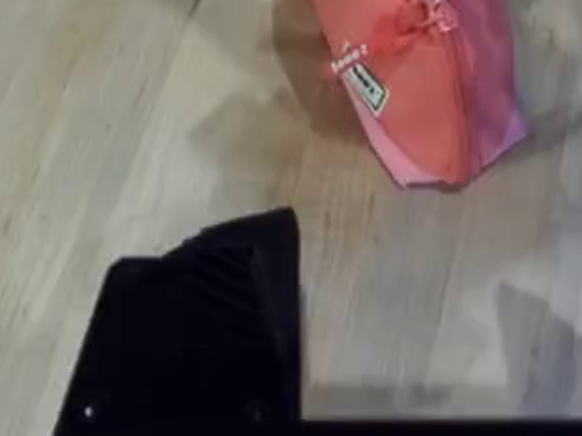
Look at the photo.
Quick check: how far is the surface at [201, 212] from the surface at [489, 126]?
That's roughly 15.7 cm.
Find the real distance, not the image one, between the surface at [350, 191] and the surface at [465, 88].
Around 9.0 cm.
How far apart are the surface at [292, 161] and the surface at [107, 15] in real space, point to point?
It comes to 15.2 cm.
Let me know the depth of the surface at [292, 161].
Somewhere near 37.7 cm.
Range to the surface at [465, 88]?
I'd say 30.7 cm.
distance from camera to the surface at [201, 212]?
Roughly 37.2 cm from the viewpoint.
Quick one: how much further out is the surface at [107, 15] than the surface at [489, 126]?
About 8.7 cm further away.
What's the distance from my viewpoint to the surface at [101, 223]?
Looks like 37.4 cm.
